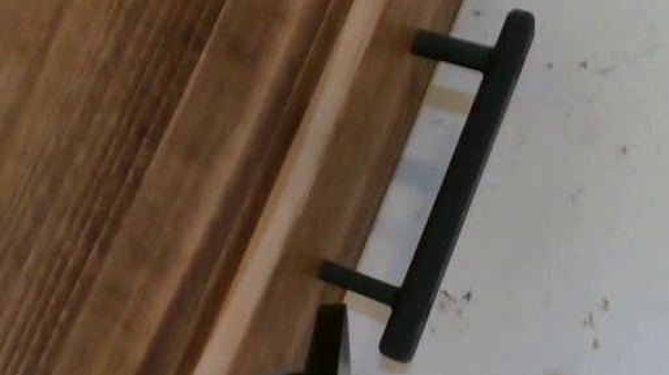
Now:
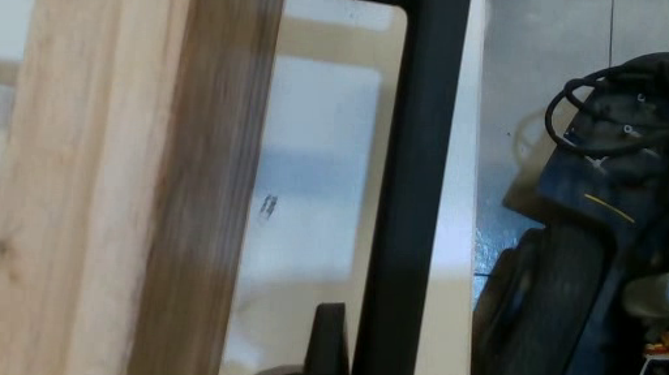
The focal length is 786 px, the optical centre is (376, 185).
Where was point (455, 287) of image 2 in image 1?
out of view
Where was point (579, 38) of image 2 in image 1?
out of view
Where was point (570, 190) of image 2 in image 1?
out of view
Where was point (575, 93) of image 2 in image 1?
out of view
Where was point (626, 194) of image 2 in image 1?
out of view
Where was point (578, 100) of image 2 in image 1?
out of view
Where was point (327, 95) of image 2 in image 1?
out of view
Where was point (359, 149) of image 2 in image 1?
out of view
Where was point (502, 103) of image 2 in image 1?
out of view
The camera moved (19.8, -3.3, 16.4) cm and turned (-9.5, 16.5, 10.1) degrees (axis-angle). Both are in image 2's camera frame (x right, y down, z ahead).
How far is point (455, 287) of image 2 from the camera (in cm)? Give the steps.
In image 1: out of view, so can't triangulate
Depth by eye ≈ 25.5 cm
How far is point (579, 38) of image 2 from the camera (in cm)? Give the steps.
In image 1: out of view, so can't triangulate
Depth by eye ≈ 83.1 cm
